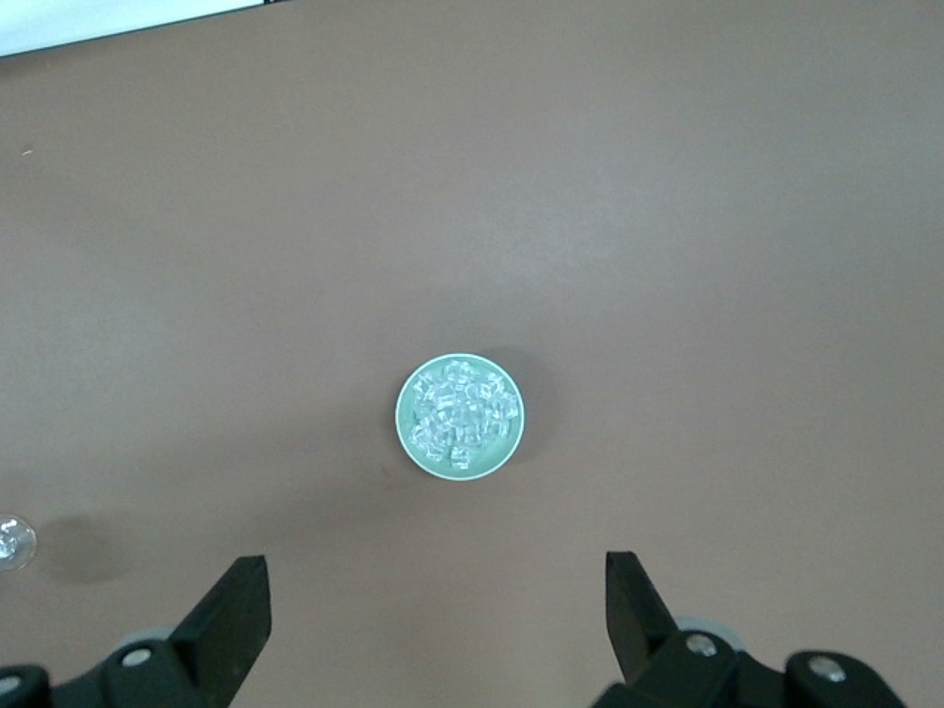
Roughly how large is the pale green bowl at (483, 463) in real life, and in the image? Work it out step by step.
Real span ≈ 13.6 cm
Edge pixels: (396, 416), (524, 416)
Span in pixels = 524 - 396 = 128 px
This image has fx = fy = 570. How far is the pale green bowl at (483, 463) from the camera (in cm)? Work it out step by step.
Distance = focal length × real span / span in pixels = 570 × 13.6 / 128 = 60.6 cm
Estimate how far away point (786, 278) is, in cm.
63.2
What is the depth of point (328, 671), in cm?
67.6
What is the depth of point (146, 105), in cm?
62.3
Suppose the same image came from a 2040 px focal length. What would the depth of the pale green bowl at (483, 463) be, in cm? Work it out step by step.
Distance = focal length × real span / span in pixels = 2040 × 13.6 / 128 = 216.8 cm
